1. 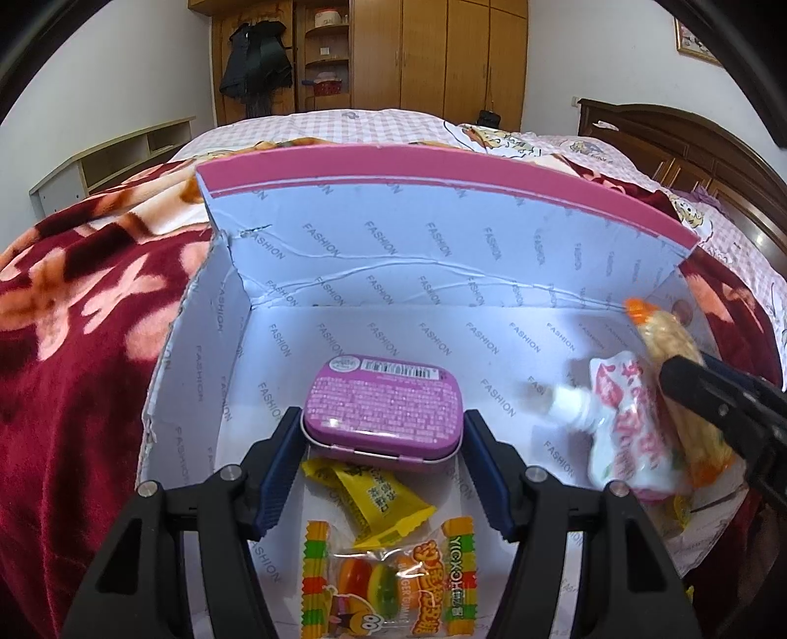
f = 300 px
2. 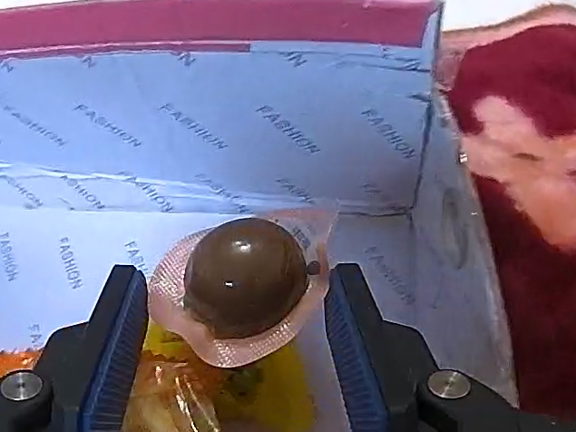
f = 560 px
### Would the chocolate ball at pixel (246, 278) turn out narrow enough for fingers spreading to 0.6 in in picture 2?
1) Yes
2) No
2

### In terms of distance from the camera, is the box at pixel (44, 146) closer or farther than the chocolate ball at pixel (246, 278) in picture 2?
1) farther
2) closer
1

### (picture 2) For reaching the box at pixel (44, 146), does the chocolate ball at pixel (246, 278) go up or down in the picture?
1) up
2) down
1

